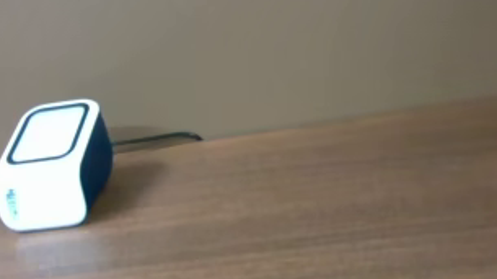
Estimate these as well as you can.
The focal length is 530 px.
Q: Does the scanner located at x=52, y=162 fit in 2.4 inches of space side to side?
A: No.
Q: How long is the scanner located at x=52, y=162, measured along its longest visible side?
A: 5.7 inches.
Q: distance from camera to the scanner located at x=52, y=162?
A: 19.5 inches.
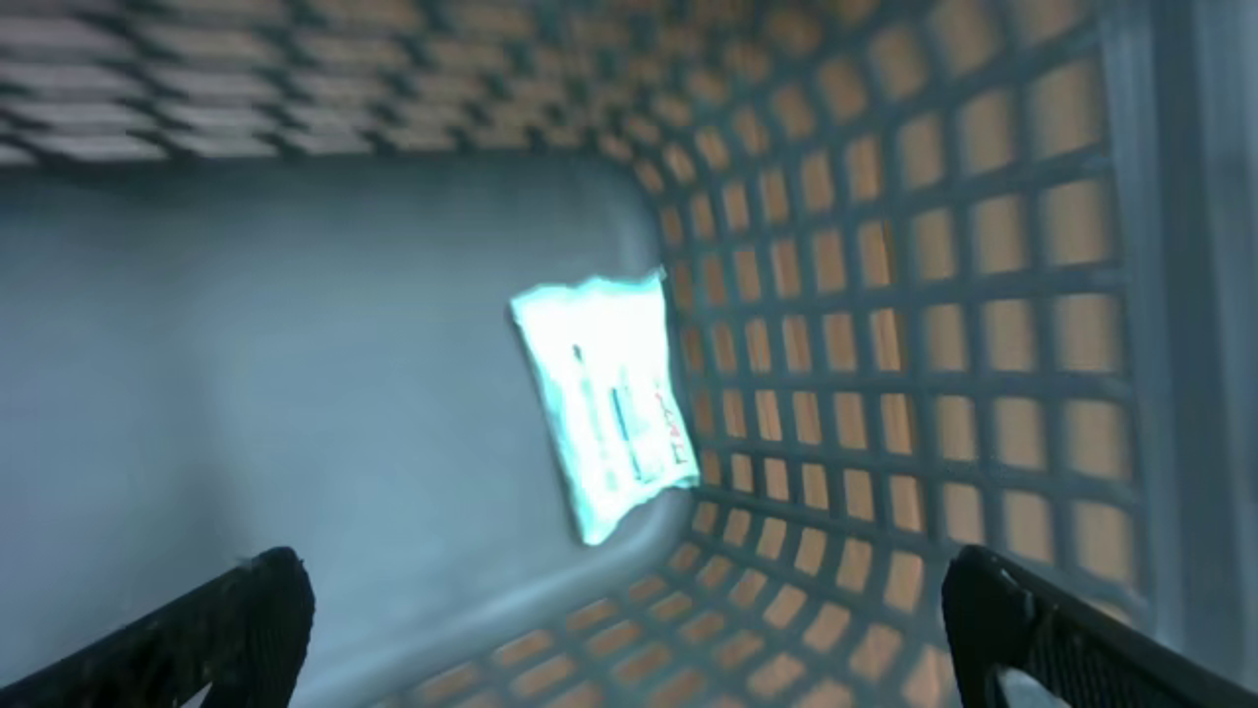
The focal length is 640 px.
Q: Does the pale blue-white packet located at x=606, y=402 fit in 4 inches of space side to side?
A: Yes.
Q: How long is the pale blue-white packet located at x=606, y=402, measured along its longest visible side?
A: 4.6 inches.
Q: distance from camera to the pale blue-white packet located at x=606, y=402?
A: 12.8 inches.
